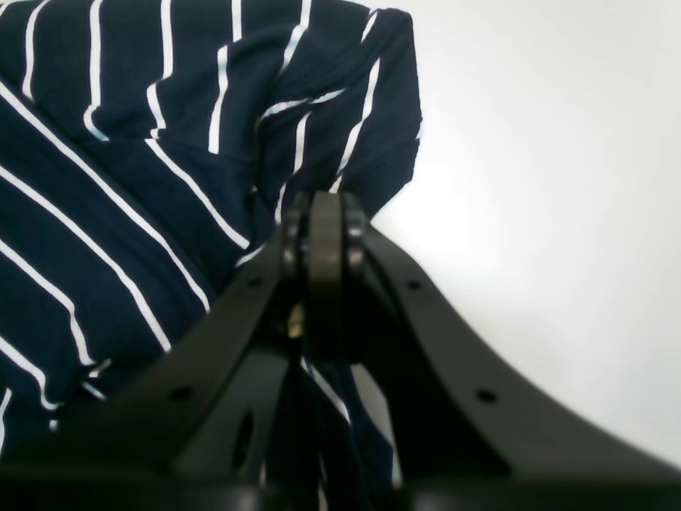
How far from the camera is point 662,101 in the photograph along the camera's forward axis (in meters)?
0.160

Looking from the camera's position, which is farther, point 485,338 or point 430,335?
point 485,338

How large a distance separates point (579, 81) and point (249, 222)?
0.480ft

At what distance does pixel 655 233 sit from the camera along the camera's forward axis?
0.534 feet

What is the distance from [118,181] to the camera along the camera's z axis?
152 mm

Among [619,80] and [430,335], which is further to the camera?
[619,80]

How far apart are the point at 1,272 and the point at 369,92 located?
0.162 metres

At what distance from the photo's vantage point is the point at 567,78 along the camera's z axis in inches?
6.36

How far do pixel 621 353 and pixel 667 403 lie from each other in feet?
0.098

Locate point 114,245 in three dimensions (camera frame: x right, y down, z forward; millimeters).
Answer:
(-90, -4, 152)

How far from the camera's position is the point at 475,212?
0.167 m

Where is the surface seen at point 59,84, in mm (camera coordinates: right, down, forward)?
(-112, -68, 152)

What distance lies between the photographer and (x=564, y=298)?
0.166 meters

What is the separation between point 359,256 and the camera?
9.6 cm

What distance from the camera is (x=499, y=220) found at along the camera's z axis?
16.6 centimetres

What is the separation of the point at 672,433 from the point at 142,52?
270 millimetres

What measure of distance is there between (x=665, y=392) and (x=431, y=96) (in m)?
0.160

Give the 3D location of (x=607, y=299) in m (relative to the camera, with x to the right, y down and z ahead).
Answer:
(0.112, 0.019, 0.166)

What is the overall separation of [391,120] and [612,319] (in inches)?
4.91

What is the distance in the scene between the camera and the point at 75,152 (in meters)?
0.152
